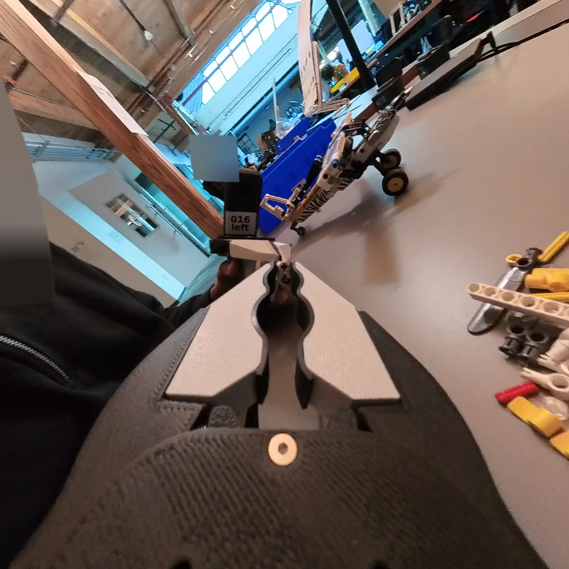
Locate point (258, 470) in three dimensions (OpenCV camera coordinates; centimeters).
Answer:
(-0.5, 3.6, 4.7)

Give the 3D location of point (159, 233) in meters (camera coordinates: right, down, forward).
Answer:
(-2.472, -1.015, 4.713)

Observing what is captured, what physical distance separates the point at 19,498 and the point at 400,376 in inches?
9.95

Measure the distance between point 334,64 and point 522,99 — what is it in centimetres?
515.9

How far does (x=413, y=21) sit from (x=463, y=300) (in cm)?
281.4

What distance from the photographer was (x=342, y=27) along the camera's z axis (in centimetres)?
128.6

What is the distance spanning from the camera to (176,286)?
14.793 feet

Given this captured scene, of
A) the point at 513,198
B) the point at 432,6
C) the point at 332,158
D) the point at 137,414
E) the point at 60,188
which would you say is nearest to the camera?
the point at 137,414

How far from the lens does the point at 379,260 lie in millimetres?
241

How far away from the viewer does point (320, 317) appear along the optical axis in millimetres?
91

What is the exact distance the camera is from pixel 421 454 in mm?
53

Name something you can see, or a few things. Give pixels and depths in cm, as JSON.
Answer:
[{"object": "wide grey counter", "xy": [461, 154], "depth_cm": 27.7}]

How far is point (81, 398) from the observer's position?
0.220 m

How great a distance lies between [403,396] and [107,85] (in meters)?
6.285

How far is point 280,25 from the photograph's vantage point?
16.169 ft

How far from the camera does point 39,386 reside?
7.91 inches

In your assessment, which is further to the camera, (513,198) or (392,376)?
(513,198)

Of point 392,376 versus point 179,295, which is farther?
point 179,295
